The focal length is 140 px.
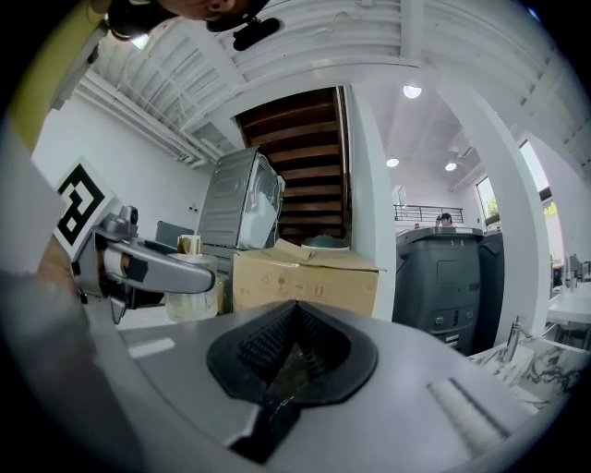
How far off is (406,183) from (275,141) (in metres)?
5.86

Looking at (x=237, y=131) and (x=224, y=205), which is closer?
(x=224, y=205)

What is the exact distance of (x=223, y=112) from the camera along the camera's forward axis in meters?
1.21

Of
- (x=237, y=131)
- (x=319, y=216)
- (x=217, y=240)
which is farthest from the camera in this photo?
(x=319, y=216)

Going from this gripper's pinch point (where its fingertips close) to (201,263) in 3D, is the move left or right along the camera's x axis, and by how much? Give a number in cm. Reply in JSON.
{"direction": "left", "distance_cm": 9.3}

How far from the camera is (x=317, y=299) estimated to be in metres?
0.39

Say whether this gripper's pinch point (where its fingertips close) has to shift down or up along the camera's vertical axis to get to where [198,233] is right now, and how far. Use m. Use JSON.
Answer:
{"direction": "up", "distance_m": 0.057}

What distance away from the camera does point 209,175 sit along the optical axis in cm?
253.2

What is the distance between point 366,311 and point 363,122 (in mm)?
1062

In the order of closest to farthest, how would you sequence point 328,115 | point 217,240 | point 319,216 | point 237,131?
point 217,240 → point 328,115 → point 237,131 → point 319,216

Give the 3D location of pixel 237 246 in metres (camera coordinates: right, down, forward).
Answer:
(-0.401, 0.083, 0.889)

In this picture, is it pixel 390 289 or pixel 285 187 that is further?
pixel 285 187

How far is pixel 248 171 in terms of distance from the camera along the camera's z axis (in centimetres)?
98.4

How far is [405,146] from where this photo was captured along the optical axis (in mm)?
3505

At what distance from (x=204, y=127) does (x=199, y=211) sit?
5.014 feet

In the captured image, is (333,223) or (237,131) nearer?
(237,131)

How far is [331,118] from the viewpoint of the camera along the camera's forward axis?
1320 millimetres

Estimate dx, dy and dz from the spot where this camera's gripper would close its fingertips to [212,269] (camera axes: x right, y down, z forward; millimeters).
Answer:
(-86, -14, 30)

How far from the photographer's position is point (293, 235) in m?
2.69

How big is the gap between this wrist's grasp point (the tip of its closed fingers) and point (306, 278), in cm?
31.3

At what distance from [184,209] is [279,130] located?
2086 millimetres

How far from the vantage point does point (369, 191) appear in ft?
2.32

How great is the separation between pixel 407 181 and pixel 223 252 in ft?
22.18

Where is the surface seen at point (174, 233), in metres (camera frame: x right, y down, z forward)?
(-1.948, -0.007, 1.801)

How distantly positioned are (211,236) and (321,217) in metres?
1.75

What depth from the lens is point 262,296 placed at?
0.46 meters

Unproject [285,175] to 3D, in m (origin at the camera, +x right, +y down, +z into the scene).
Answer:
(-0.172, -0.839, 1.906)
